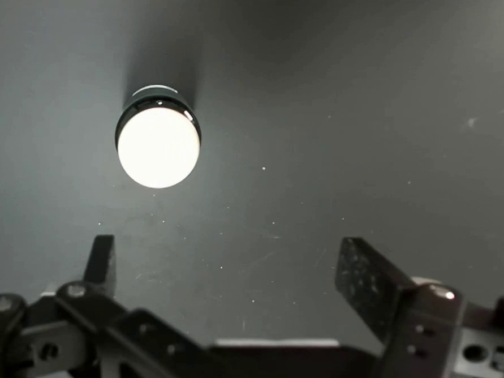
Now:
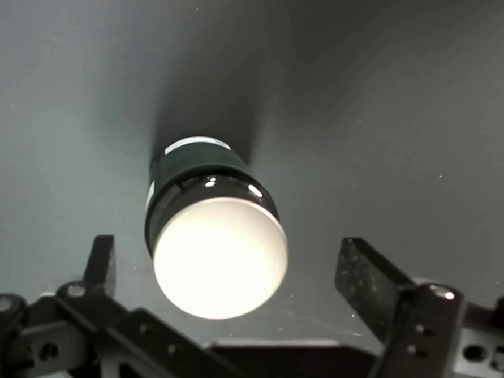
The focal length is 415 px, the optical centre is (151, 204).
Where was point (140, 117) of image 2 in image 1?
[115, 71]
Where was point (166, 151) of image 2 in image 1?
[134, 95]
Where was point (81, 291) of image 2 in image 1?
on the gripper
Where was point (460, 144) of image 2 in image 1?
[342, 91]
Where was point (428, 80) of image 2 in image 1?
[317, 44]
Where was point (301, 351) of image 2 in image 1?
on the gripper
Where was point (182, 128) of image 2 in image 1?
[145, 78]
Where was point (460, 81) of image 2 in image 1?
[339, 45]
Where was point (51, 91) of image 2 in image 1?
[51, 50]
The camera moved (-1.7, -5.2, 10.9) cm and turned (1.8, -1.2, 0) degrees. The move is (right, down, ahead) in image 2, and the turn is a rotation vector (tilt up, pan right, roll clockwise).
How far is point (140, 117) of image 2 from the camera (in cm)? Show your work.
Match in image 1: (115, 71)
Lens distortion: small
Without the rotation = (115, 71) rotated by (-1.8, 1.2, 0) degrees = (124, 85)
Parallax in y = 85 − 117 = -32 px
Pixels from centre = 85 − 204 = -119 px
Depth = (focal length × move down − pixels from centre × move ahead) ÷ parallax = (415 × (-5.2) − (-119) × 10.9) ÷ (-32) = (-2158 − (-1297.1)) ÷ (-32) = -860.9 ÷ (-32) = 26.9 cm
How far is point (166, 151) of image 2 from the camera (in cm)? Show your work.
Match in image 1: (134, 95)
Lens distortion: small
Without the rotation = (134, 95) rotated by (-1.8, 1.2, 0) degrees = (143, 109)
Parallax in y = 109 − 151 = -42 px
Pixels from centre = 109 − 204 = -95 px
Depth = (focal length × move down − pixels from centre × move ahead) ÷ parallax = (415 × (-5.2) − (-95) × 10.9) ÷ (-42) = (-2158 − (-1035.5)) ÷ (-42) = -1122.5 ÷ (-42) = 26.7 cm
